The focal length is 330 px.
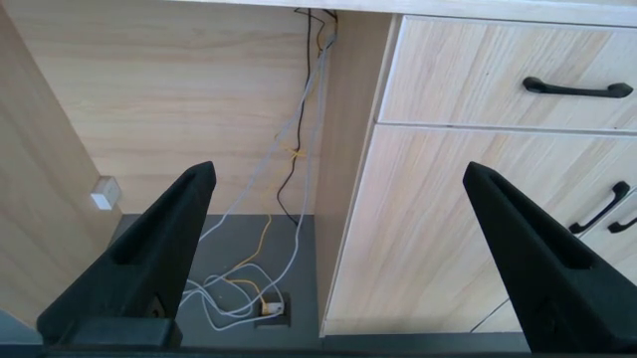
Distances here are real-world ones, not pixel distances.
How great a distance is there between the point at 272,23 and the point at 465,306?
2.710 feet

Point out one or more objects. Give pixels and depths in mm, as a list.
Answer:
- cabinet (448, 219): 571 mm

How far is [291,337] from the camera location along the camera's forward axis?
3.420 feet

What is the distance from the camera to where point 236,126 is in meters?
1.00

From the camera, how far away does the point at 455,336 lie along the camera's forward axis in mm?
955

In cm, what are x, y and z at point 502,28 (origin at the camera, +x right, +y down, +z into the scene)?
(18.3, -16.6, 33.7)

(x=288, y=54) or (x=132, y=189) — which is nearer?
(x=288, y=54)

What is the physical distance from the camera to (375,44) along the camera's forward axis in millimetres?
391

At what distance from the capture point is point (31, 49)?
2.714ft

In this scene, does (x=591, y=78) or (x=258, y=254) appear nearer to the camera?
(x=591, y=78)

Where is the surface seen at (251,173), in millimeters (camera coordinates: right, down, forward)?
(-232, -64, 1148)

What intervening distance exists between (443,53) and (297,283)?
3.060 feet

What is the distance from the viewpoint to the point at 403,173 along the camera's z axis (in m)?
0.48

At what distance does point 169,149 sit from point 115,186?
251 millimetres

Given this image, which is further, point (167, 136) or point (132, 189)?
point (132, 189)

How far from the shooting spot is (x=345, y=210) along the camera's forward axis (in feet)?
1.93

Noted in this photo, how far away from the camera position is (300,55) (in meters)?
0.85

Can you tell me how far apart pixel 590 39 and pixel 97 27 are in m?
0.95
